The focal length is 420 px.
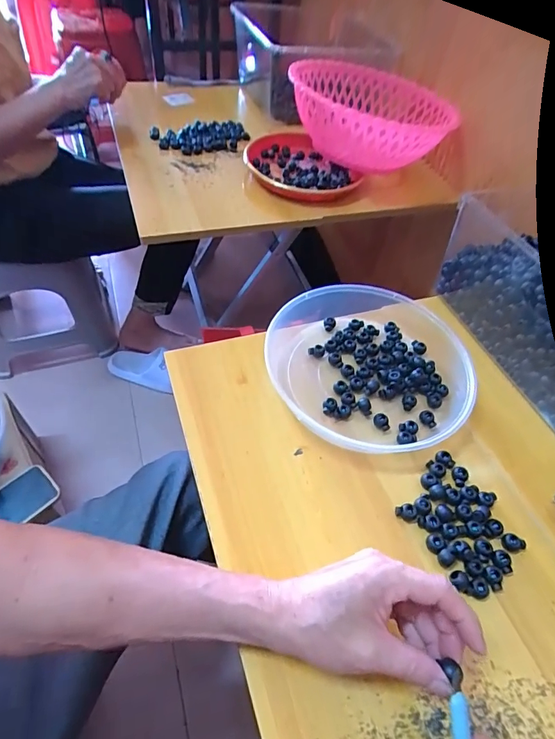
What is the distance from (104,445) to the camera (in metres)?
1.096

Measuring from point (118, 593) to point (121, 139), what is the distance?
2.762ft

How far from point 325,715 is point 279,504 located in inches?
6.26

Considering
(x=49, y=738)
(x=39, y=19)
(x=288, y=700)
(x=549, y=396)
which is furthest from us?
(x=39, y=19)

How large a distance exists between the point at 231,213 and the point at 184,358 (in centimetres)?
48.6

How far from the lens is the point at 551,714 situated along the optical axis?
0.315 m

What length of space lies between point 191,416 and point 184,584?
18.4 centimetres

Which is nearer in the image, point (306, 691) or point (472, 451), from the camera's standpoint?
point (306, 691)

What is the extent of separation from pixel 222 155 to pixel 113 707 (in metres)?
0.979

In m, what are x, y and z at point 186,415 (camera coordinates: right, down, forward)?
(-0.096, 0.048, 0.446)

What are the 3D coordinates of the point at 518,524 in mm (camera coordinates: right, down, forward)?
(227, 146, 398)

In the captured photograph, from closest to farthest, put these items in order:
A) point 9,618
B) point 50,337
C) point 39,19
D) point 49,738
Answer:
1. point 9,618
2. point 49,738
3. point 50,337
4. point 39,19

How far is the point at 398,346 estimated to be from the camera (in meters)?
0.519

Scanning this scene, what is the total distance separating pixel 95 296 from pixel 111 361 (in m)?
0.171

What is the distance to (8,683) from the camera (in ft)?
1.279

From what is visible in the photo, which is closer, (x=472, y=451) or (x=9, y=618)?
(x=9, y=618)

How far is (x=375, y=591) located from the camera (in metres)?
0.280

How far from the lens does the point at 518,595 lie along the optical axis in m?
0.363

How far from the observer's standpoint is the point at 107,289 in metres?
1.314

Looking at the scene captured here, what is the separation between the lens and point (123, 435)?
1098 mm

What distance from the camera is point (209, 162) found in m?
0.798

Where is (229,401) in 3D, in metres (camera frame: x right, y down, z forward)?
(-0.053, 0.036, 0.464)

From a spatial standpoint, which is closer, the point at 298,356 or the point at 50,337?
the point at 298,356
